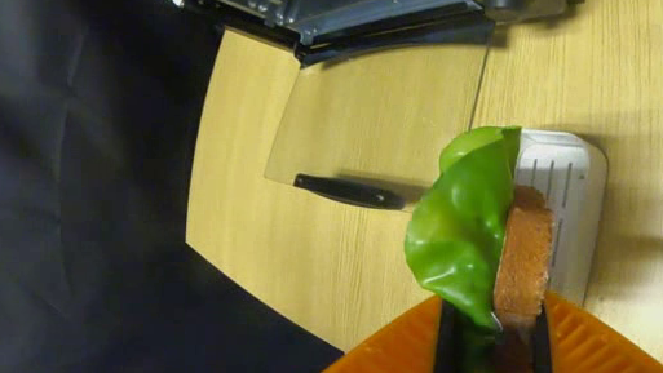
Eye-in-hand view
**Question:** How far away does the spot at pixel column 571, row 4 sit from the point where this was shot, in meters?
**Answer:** 0.25 meters

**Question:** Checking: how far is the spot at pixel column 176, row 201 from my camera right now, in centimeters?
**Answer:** 110 centimeters

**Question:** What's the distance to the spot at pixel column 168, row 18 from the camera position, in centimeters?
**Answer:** 107 centimeters

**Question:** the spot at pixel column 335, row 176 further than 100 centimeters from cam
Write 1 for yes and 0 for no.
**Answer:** 0

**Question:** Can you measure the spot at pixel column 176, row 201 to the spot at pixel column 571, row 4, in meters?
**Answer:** 1.07 meters

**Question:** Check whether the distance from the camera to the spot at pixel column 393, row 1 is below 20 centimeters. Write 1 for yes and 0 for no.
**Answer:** 0

